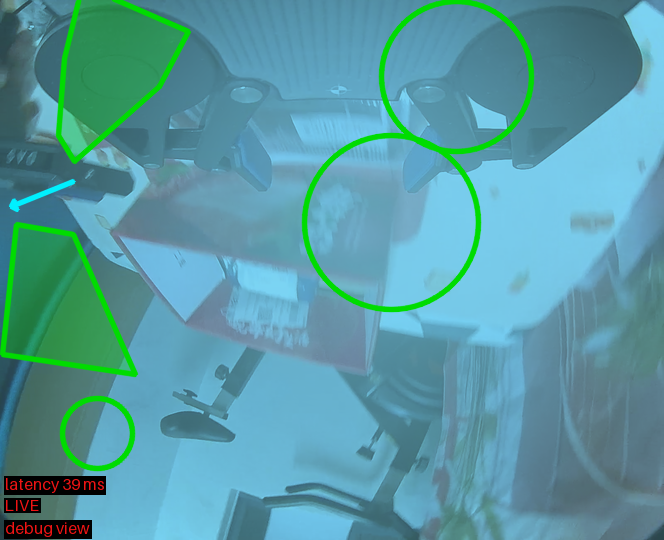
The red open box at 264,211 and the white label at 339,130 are 110 millimetres apart.
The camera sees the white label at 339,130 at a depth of 219 millimetres.
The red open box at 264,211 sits 286 millimetres from the camera.
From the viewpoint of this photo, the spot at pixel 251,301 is 478 millimetres away.
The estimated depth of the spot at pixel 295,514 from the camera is 942 millimetres.
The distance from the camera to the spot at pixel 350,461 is 999 millimetres.
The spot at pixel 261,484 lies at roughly 933 millimetres from the camera.
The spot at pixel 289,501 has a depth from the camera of 541 millimetres.
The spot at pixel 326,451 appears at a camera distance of 1023 millimetres.
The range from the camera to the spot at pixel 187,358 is 1050 millimetres.
